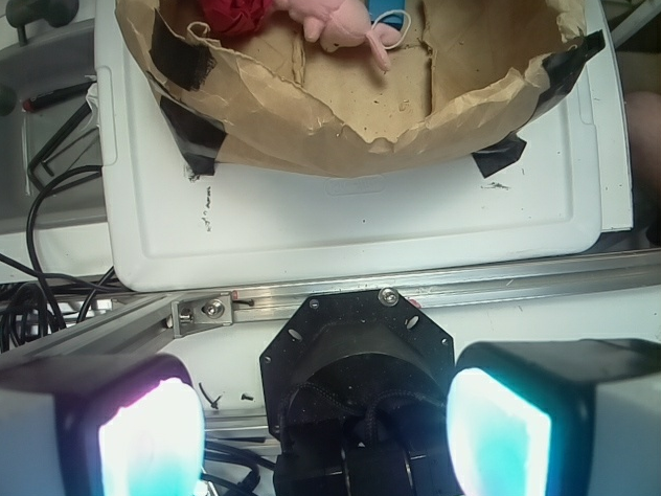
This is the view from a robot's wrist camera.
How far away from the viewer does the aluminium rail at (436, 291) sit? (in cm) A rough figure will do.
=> 30 cm.
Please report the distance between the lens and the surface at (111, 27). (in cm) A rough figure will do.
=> 28 cm.
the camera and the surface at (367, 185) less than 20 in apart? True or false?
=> True.
